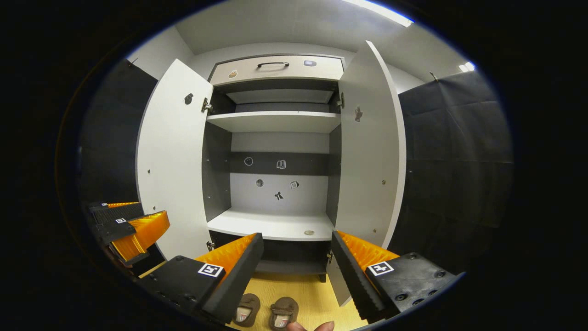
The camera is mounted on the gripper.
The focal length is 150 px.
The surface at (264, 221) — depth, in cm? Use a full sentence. The surface at (264, 221) has a depth from the camera of 57.1 centimetres.
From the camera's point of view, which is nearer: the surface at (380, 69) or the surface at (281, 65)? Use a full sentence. Of the surface at (380, 69) and the surface at (281, 65), the lower depth value goes to the surface at (380, 69).
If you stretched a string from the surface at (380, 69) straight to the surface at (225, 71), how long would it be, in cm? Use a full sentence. The surface at (380, 69) and the surface at (225, 71) sit about 51.6 centimetres from each other.
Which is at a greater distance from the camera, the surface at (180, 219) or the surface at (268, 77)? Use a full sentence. Of the surface at (180, 219) and the surface at (268, 77), the one with the larger depth is the surface at (268, 77).
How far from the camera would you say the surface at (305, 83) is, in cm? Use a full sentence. Relative to the camera, the surface at (305, 83) sits at a depth of 45.6 centimetres.
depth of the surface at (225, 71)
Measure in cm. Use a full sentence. The surface at (225, 71) has a depth from the camera of 39.1 centimetres.
